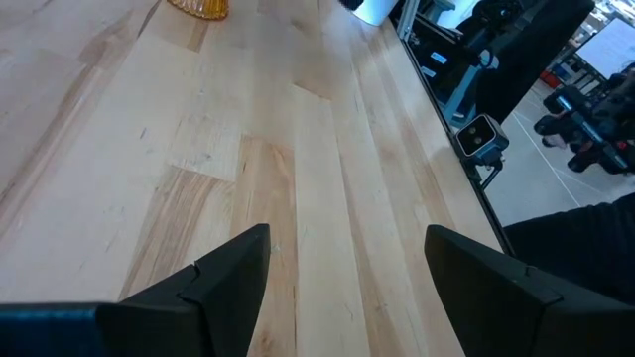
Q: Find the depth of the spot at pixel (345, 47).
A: 43.9 cm
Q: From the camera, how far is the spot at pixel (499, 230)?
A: 34.2 cm
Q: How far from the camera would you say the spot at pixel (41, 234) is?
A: 13.9 cm
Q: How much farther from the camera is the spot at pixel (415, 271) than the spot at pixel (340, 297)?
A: 4.6 cm
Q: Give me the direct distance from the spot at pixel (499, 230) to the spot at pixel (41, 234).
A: 37.5 cm
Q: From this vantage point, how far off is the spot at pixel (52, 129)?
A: 16.9 cm
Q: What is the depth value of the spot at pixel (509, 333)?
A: 6.7 cm
